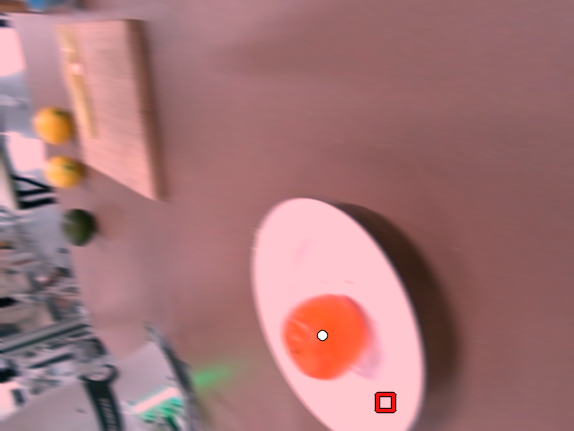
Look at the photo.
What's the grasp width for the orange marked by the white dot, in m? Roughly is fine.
0.07 m
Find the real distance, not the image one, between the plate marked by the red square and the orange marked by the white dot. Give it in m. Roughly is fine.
0.07 m
